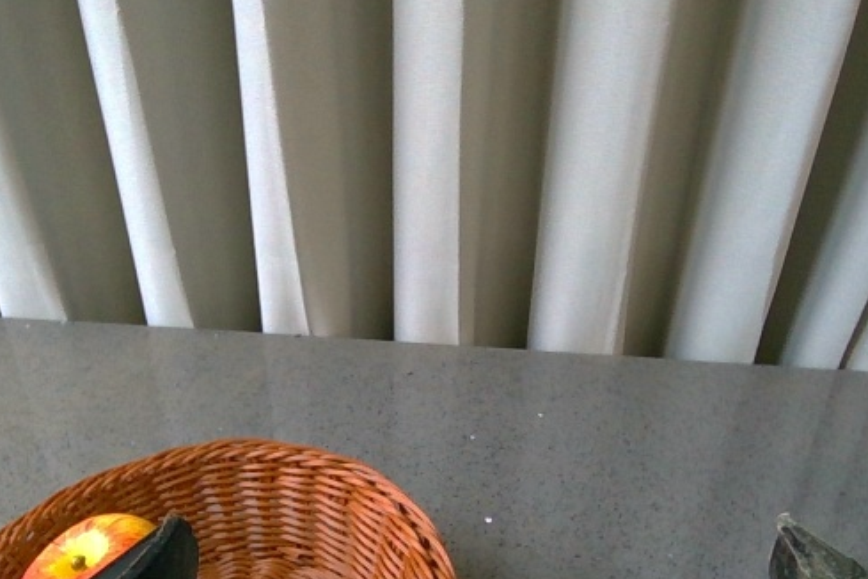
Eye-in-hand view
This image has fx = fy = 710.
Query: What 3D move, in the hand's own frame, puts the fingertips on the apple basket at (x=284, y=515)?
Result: 0.08 metres left, 0.20 metres down, 0.24 metres forward
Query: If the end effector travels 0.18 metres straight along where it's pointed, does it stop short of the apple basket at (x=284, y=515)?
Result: Yes
